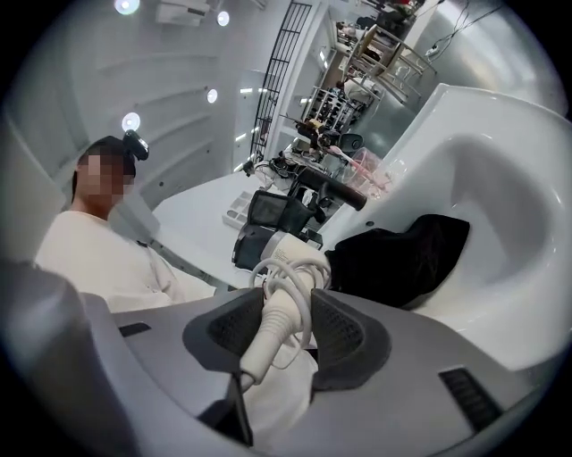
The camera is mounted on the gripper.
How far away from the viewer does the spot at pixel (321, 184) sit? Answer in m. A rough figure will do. 0.3 metres
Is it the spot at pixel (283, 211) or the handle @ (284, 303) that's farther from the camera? The spot at pixel (283, 211)
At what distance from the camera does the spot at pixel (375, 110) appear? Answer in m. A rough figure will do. 1.7 metres
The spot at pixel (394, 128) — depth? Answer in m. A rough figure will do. 1.1 metres
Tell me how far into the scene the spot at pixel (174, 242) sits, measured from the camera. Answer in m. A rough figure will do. 1.6 metres
